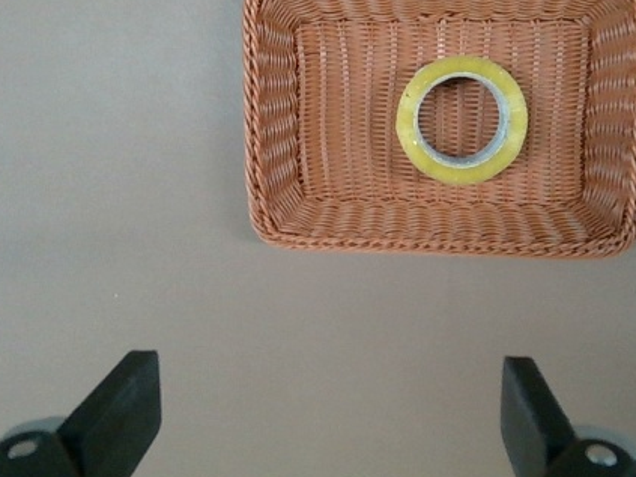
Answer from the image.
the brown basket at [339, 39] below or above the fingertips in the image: above
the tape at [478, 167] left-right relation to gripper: right
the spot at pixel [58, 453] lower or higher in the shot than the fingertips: lower
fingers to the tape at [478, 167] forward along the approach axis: 36.1 cm
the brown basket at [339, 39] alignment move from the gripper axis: left: 1.8 cm, then up: 14.8 cm
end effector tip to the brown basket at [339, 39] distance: 43.0 cm
